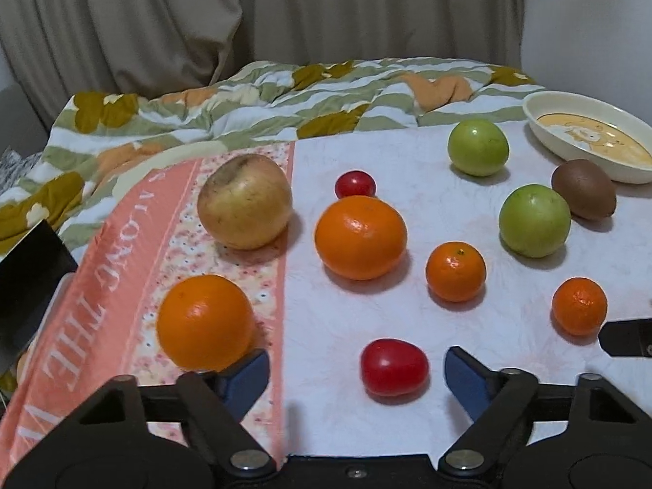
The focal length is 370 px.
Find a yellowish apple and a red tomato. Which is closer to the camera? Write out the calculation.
Yellowish apple: pixel (245, 202), depth ≈ 23.2 cm
Red tomato: pixel (394, 366), depth ≈ 17.4 cm
Comparison: 17.4 < 23.2
Closer: red tomato
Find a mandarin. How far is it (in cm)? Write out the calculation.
Location: (455, 271)
Opposite edges: (455, 241), (455, 303)
Size in pixels = 303 - 241 = 62 px
Actual size ≈ 3.7 cm
Distance from the camera = focal length × actual size / size in pixels = 370 × 3.7 / 62 = 22.1 cm
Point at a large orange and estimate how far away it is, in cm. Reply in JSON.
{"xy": [205, 322], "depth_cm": 17.9}
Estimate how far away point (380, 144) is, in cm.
37.3
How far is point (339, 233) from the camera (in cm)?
22.0
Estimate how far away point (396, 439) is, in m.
0.169
